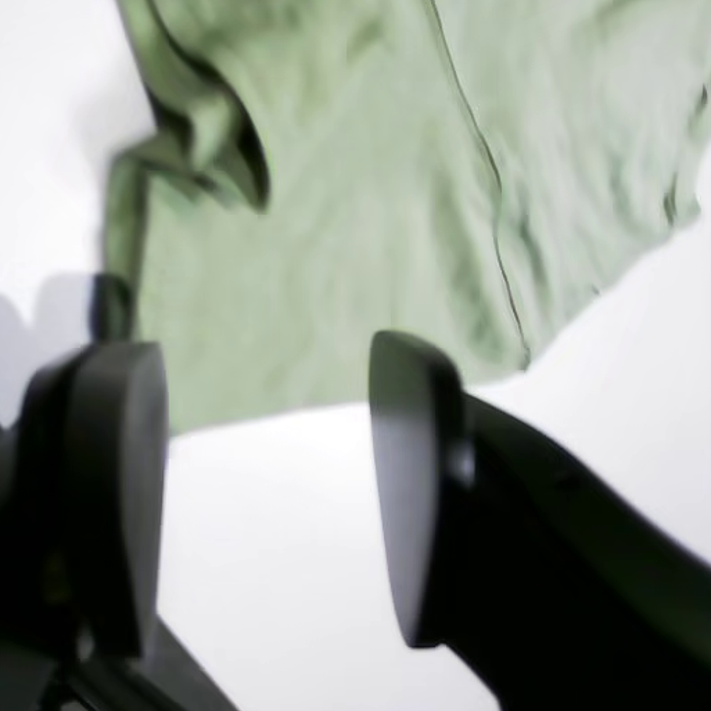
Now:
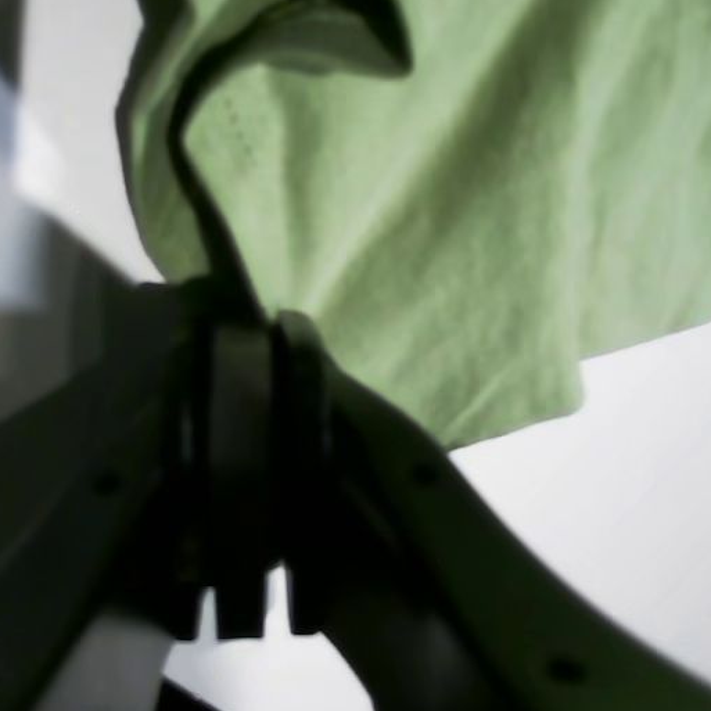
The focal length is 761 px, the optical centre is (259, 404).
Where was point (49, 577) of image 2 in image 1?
on the gripper
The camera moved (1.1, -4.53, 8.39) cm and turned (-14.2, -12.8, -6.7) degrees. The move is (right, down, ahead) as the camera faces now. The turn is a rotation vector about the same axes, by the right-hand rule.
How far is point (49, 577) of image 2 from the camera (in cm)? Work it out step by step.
Same point in image 1: it moves with the camera, so can't triangulate
Estimated depth ≈ 6.9 cm
